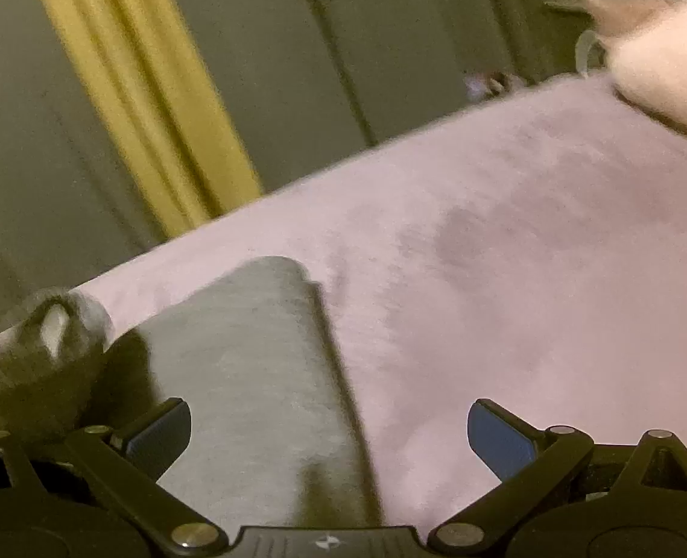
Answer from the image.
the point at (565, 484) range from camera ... 7.0 cm
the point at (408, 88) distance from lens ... 114.6 cm
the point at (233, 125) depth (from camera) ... 110.5 cm
